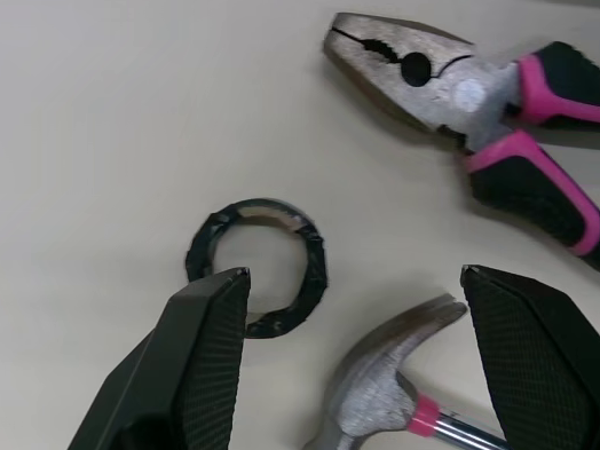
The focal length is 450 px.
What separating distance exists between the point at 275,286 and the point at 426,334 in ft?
0.170

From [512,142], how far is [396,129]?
0.036 metres

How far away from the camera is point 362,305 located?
0.148m

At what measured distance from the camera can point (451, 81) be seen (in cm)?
12.8

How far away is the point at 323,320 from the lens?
0.151m

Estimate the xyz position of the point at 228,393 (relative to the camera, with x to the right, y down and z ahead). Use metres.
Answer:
(-0.013, 0.031, 0.083)

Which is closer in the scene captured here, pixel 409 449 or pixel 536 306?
pixel 536 306

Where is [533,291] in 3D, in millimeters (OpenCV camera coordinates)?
(42, 12, 77)

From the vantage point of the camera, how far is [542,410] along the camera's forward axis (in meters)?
0.066

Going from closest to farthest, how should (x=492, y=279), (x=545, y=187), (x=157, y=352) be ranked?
1. (x=157, y=352)
2. (x=492, y=279)
3. (x=545, y=187)

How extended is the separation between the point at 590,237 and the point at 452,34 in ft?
0.236

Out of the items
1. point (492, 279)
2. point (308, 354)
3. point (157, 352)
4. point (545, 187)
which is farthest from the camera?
point (308, 354)

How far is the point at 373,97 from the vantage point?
0.138 metres

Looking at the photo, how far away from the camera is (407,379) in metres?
0.140

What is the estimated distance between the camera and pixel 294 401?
0.154 metres

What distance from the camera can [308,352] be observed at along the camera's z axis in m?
0.152

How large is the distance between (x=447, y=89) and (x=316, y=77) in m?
0.044

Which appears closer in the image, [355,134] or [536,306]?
[536,306]

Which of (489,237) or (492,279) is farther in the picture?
(489,237)

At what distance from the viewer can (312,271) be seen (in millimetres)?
144

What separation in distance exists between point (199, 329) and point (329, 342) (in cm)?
8.7

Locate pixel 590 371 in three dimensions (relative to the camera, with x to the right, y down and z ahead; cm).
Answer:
(4.1, 2.1, 5.9)

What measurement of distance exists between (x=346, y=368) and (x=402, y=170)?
0.220ft
